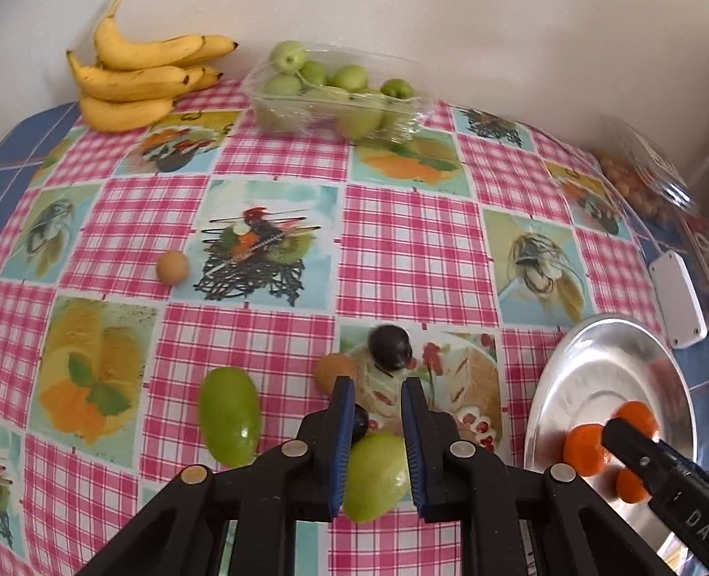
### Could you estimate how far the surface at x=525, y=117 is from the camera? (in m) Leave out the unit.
0.391

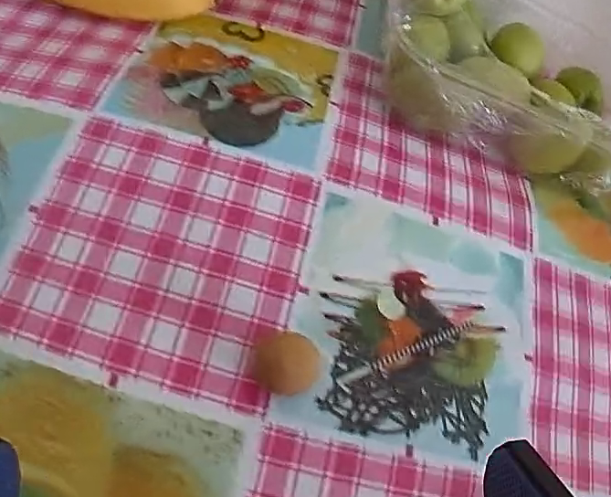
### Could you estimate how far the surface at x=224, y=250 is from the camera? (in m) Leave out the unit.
0.249

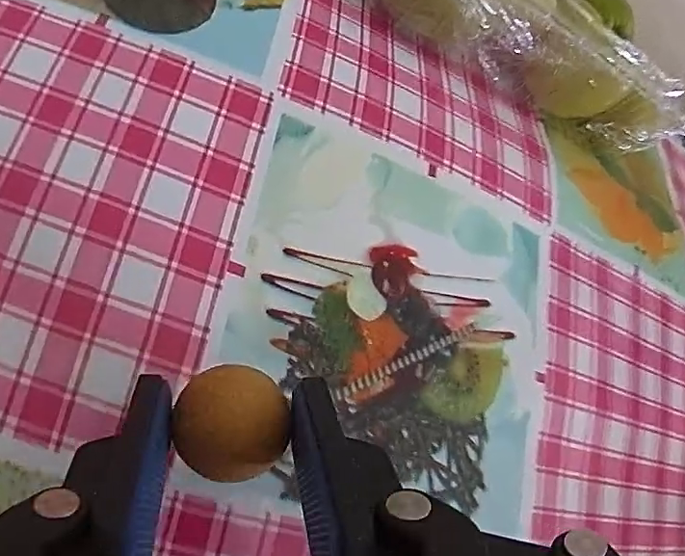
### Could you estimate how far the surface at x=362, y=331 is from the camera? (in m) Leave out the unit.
0.177

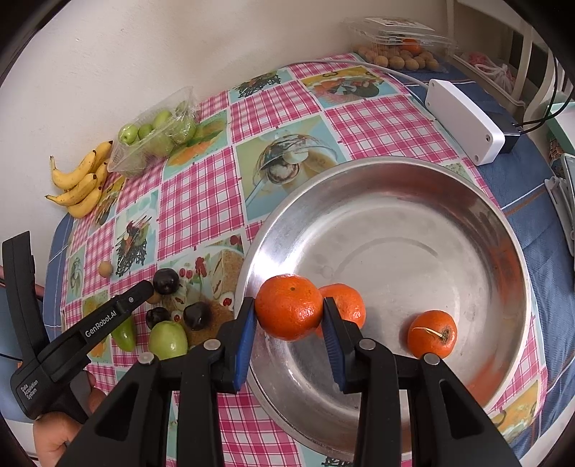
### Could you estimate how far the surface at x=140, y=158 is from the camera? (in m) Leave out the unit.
0.279

